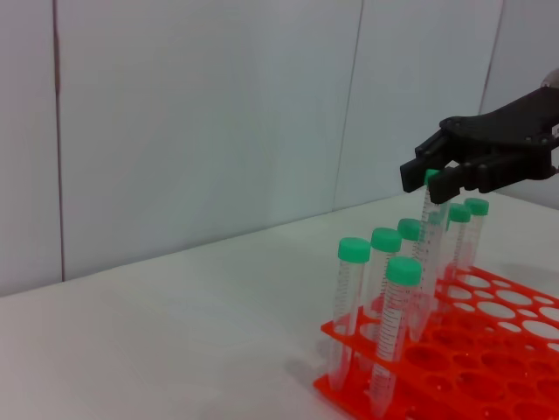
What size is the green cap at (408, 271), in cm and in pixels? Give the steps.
Physical span ~ 2.1 cm
Edges: (387, 267), (421, 274)
Span in pixels = sqrt((421 - 387)**2 + (274 - 267)**2) = 35 px
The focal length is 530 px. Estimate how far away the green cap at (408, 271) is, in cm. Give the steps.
Distance = focal length * physical span / span in pixels = 530 * 2.1 / 35 = 31.8 cm
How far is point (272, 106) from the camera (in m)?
0.615
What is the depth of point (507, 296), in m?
0.470
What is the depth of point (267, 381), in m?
0.395
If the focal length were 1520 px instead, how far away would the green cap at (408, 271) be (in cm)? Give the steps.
Distance = focal length * physical span / span in pixels = 1520 * 2.1 / 35 = 91.2 cm
